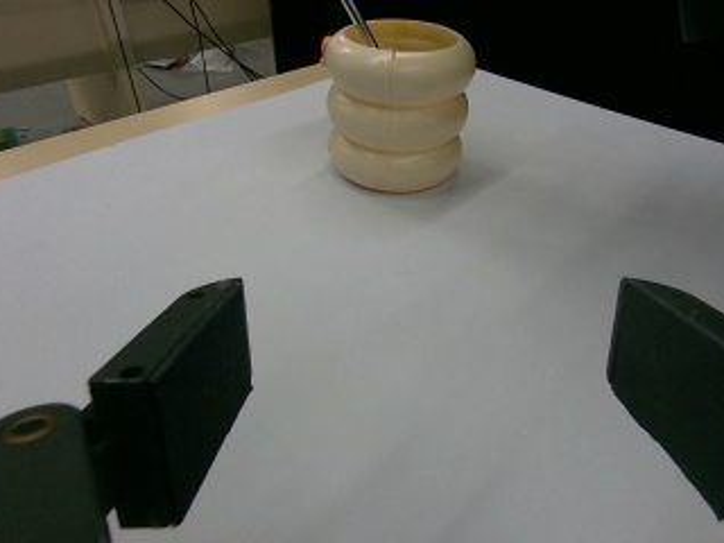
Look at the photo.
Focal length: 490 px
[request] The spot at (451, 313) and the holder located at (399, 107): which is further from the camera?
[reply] the holder located at (399, 107)
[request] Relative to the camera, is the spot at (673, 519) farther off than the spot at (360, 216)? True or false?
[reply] false
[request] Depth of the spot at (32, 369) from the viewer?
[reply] roughly 23.7 centimeters
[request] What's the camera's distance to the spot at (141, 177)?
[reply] roughly 37.5 centimeters
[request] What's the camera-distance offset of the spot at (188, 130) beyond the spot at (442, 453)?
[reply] roughly 23.3 centimeters
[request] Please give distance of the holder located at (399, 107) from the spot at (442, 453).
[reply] roughly 21.5 centimeters
